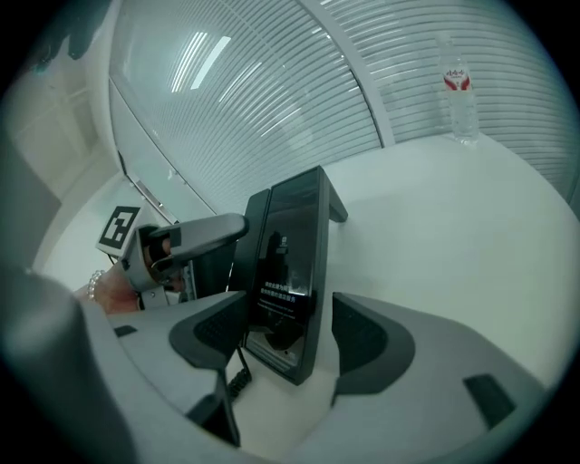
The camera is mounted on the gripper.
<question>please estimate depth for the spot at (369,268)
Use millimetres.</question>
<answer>159</answer>
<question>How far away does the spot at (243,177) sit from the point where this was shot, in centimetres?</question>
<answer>64.2</answer>
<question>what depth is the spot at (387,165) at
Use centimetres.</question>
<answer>25.6</answer>
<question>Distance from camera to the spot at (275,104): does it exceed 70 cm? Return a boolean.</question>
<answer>False</answer>
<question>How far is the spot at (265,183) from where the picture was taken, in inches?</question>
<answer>24.7</answer>
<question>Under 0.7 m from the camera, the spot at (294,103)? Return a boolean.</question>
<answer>True</answer>
